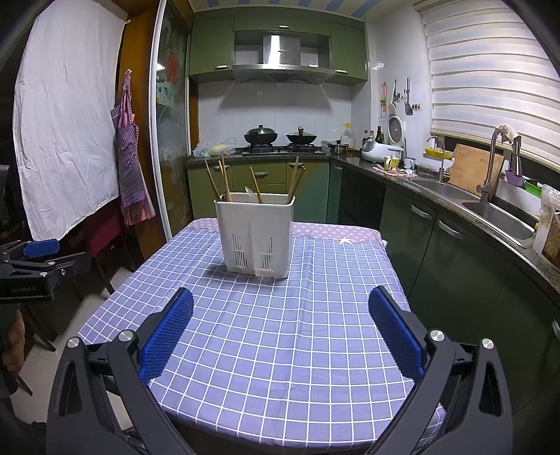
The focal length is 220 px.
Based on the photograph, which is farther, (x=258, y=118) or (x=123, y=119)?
(x=258, y=118)

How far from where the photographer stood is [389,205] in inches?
40.59

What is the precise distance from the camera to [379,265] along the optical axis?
1.514 feet

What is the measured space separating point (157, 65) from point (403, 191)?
1.680m

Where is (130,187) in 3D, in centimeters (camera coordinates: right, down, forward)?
(-95.2, -28.0, 113.4)

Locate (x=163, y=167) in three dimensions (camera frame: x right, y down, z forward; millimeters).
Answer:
(-788, -441, 1300)

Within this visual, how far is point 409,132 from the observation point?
4.566 ft

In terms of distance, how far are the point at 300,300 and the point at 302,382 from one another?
161 millimetres

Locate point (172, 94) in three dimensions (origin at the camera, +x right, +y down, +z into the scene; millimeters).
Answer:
(-831, -1083, 1305)

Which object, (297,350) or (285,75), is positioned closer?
(297,350)

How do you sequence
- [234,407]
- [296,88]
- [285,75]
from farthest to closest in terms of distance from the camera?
1. [296,88]
2. [285,75]
3. [234,407]

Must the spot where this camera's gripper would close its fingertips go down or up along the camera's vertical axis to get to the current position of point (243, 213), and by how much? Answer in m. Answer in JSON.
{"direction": "up", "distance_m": 0.067}

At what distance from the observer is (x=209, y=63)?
57.42 inches

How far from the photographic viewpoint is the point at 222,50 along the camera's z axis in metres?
1.414

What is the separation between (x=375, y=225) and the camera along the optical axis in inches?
47.67

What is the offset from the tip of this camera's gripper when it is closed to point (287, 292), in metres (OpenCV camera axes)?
(0.017, 0.077, 0.264)

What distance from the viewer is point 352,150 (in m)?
2.146

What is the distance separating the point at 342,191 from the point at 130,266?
1950 mm

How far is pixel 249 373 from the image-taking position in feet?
0.793

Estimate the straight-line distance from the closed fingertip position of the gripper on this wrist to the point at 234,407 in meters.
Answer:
0.196

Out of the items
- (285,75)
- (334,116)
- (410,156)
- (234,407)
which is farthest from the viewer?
(334,116)

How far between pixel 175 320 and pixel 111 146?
146.7 centimetres

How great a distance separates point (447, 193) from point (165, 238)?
1756 millimetres

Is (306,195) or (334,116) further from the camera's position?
(334,116)

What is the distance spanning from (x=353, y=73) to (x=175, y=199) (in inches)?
79.92

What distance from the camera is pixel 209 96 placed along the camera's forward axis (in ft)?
6.263

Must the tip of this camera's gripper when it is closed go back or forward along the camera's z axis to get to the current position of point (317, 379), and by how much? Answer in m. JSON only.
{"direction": "forward", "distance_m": 0.101}
